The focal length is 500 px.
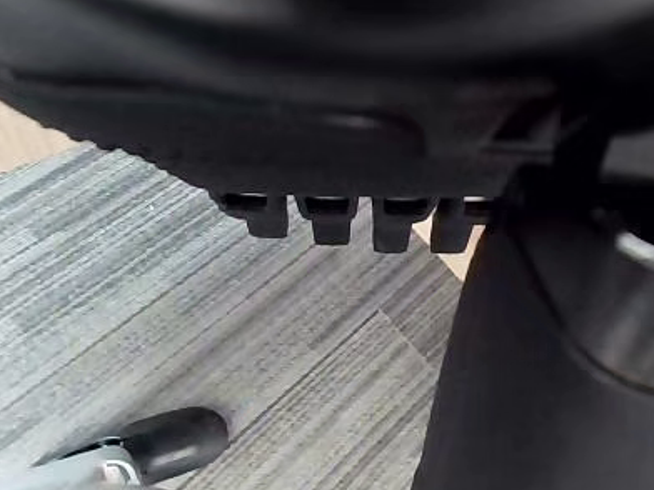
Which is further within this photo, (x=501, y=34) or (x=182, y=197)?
(x=182, y=197)

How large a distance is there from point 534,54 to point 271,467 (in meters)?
0.598

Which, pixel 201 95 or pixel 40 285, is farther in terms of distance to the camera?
pixel 40 285

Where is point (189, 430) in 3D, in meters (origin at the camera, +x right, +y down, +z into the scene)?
(-0.152, 0.206, 0.548)

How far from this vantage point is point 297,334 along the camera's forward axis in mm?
622

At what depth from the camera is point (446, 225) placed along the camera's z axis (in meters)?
0.116

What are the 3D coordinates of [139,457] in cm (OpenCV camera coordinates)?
(-19.8, 22.6, 52.7)

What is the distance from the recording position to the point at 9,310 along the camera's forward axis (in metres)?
0.581

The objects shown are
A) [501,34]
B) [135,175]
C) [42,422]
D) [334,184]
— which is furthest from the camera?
[135,175]

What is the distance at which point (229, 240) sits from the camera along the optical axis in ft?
2.126

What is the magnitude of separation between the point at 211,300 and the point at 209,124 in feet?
1.920

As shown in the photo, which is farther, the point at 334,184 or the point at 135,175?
the point at 135,175

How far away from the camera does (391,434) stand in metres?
0.599

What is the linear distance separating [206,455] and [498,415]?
563 mm

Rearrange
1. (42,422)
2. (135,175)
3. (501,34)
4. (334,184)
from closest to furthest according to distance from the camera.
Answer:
(501,34)
(334,184)
(42,422)
(135,175)

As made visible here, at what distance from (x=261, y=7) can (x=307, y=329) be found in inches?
23.51

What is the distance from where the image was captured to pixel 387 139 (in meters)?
0.053

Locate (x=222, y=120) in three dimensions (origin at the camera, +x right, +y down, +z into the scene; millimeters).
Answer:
(-10, -12, 53)

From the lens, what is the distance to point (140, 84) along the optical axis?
0.050 metres

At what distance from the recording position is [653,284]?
38mm

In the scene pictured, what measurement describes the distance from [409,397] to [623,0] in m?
0.623

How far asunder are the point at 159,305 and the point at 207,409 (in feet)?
0.447

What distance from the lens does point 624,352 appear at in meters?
0.039
